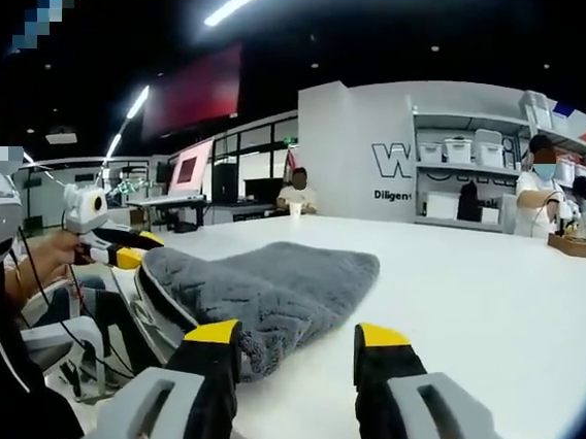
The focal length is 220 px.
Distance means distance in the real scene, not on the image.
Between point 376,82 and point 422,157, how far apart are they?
4.814ft

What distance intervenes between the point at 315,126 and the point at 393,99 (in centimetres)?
124.6

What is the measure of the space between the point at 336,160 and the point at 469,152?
5.922 feet

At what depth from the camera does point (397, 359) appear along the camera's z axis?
62 millimetres

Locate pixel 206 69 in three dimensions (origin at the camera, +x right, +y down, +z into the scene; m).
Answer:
(-0.373, -0.661, 0.733)

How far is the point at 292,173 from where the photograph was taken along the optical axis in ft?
9.33

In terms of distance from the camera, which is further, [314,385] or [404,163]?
[404,163]

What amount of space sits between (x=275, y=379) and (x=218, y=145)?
5.88 m

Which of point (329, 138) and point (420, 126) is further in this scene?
point (329, 138)

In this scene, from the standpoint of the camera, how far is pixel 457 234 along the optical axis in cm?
74.2

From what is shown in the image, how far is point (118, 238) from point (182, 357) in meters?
0.33

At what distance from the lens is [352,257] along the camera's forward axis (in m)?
0.38

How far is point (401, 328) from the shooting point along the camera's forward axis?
0.19m

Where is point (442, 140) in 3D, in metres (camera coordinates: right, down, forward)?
(1.889, -1.015, 2.164)

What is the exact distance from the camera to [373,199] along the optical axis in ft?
9.34

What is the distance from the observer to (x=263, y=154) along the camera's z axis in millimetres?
4484

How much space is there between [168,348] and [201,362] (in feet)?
0.42

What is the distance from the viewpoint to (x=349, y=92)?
2.85m

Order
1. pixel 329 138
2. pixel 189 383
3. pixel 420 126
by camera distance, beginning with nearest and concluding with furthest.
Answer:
1. pixel 189 383
2. pixel 420 126
3. pixel 329 138

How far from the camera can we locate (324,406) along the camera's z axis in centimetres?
10.3

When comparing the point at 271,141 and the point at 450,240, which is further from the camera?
the point at 271,141

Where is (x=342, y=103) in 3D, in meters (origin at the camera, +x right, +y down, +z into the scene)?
(0.707, -1.678, 2.776)

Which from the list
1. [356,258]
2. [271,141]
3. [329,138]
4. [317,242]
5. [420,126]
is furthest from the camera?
[271,141]
